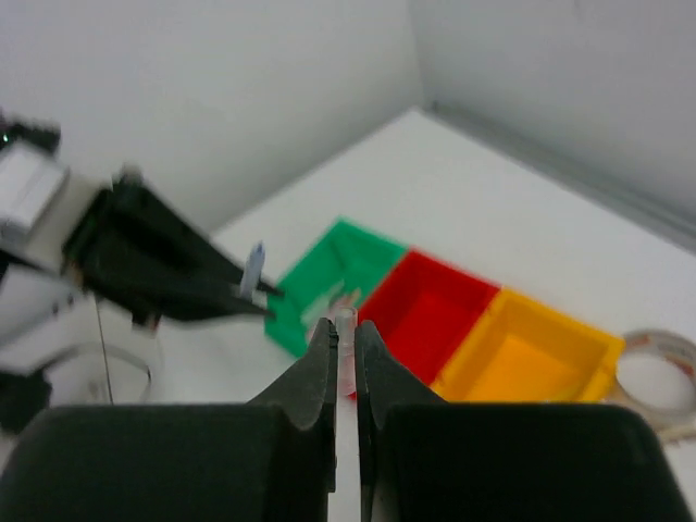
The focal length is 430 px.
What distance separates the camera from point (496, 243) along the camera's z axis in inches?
22.78

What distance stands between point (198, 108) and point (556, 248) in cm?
60.7

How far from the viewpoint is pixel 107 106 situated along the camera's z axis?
657 mm

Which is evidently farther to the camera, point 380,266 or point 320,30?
point 320,30

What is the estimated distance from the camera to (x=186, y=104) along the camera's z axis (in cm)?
71.4

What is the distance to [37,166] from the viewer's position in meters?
0.20

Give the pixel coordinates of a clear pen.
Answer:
[346,318]

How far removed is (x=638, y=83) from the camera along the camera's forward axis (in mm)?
506

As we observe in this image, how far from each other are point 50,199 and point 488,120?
74.1cm

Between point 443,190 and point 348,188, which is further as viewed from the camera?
point 348,188

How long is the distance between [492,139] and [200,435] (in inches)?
31.40

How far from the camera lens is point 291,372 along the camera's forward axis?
0.317 feet

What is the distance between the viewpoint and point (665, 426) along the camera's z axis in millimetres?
371

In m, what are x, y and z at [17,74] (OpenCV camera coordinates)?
(-0.464, -0.262, 0.586)

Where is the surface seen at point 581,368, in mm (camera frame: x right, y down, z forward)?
(230, 105, 428)

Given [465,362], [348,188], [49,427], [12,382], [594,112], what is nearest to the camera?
[49,427]

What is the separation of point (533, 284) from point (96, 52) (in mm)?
687

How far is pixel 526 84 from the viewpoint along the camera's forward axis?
658 mm
